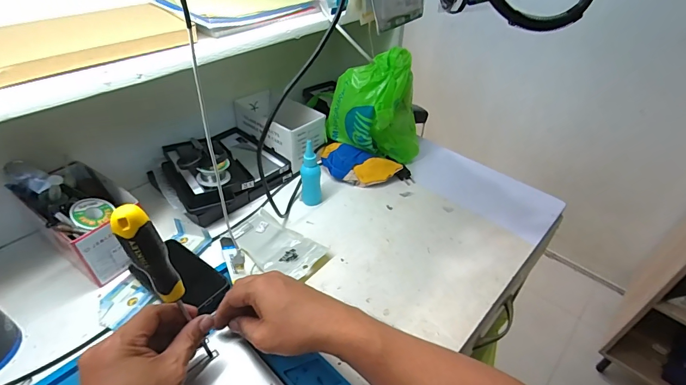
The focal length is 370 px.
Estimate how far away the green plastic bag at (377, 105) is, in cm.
71.8
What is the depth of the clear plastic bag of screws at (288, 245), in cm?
58.4
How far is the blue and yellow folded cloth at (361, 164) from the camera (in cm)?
73.2
